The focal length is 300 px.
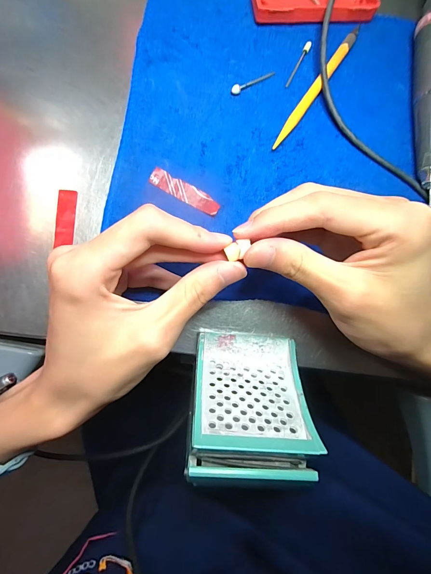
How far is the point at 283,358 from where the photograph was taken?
23.2 centimetres

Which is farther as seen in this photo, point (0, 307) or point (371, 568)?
point (0, 307)

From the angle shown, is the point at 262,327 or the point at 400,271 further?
the point at 262,327

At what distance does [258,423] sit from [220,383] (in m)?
0.04

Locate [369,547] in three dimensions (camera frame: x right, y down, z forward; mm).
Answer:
(85, 144, 167)

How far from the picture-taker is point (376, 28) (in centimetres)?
27.0

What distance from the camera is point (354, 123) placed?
26.0 centimetres

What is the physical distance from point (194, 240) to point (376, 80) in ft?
0.81

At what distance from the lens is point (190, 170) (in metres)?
0.24

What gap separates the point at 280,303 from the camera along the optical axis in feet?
0.80

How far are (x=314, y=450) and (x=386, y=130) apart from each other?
0.860 ft

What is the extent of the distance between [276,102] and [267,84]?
1.8 centimetres

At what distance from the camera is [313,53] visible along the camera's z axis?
26.0cm

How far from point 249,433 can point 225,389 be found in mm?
33

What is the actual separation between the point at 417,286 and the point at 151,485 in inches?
10.69

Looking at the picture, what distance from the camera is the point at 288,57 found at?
0.850 ft

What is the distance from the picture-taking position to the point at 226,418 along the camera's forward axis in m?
0.19

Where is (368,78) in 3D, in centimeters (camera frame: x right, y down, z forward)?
(13.4, -18.4, 26.6)

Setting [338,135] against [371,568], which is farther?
[338,135]

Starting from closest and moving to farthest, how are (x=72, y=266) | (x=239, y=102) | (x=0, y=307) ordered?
1. (x=72, y=266)
2. (x=0, y=307)
3. (x=239, y=102)

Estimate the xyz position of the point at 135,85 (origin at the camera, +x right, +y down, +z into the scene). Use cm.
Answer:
(-6.5, -16.3, 24.4)

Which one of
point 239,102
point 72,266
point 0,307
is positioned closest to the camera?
point 72,266

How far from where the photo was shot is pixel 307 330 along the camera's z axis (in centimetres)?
24.4
